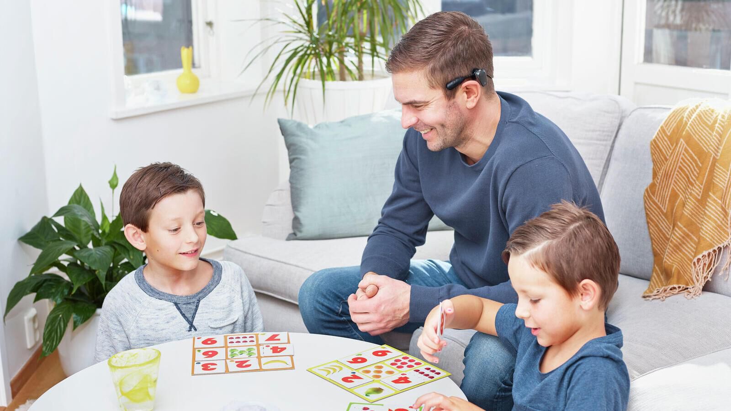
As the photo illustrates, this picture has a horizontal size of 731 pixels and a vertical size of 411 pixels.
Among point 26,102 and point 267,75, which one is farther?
point 267,75

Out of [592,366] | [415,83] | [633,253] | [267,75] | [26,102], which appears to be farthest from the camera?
[267,75]

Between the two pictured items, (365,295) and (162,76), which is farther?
(162,76)

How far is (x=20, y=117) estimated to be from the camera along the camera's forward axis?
2.43 meters

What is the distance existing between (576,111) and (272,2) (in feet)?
6.46

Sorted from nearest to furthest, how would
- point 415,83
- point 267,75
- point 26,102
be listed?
point 415,83 → point 26,102 → point 267,75

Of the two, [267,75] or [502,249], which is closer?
[502,249]

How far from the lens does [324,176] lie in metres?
2.44

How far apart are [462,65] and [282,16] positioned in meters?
2.28

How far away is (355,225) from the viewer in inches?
96.3

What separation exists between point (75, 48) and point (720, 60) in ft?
8.16

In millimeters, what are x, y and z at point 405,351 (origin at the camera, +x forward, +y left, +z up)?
(1957, -109, -396)

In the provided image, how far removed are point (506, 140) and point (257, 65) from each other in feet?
7.71

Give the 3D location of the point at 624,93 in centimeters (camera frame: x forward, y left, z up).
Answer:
(318, -114, 49)

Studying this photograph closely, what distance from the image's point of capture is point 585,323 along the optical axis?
123cm

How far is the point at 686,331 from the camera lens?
162cm

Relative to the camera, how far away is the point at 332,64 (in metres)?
3.76

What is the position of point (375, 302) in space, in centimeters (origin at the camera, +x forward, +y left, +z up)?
(161, -2, -22)

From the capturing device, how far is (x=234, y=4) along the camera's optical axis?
3637 millimetres

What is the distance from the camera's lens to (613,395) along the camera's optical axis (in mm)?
1142

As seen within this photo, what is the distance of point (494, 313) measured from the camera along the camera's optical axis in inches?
59.9

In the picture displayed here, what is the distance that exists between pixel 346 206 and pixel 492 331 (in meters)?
1.00

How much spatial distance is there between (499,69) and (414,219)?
1.84 m
